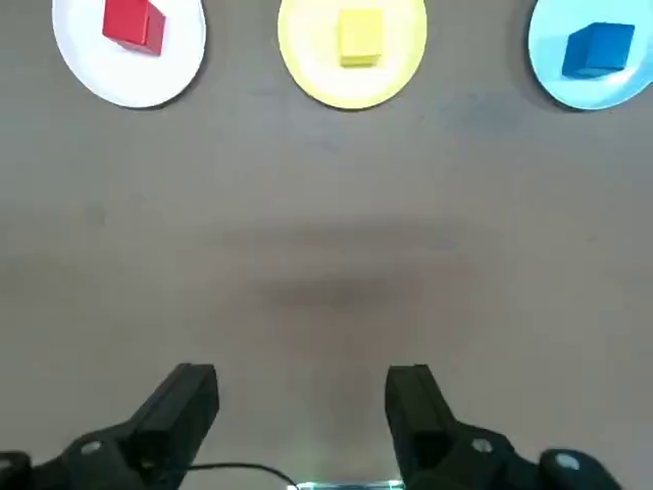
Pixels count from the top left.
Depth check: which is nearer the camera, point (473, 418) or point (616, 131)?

point (616, 131)

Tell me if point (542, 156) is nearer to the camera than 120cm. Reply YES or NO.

YES

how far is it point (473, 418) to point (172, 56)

69.5cm

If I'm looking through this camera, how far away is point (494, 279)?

58.4cm

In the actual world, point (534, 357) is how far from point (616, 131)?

35.0cm

